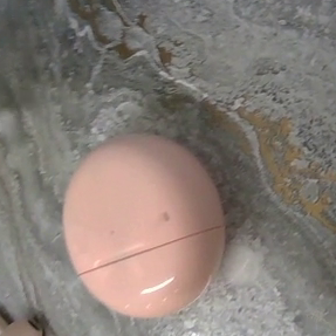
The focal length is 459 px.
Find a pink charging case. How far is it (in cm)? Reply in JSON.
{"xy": [144, 225], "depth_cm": 11.2}
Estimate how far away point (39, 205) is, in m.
0.164
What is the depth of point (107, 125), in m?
0.142
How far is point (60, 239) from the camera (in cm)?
16.1
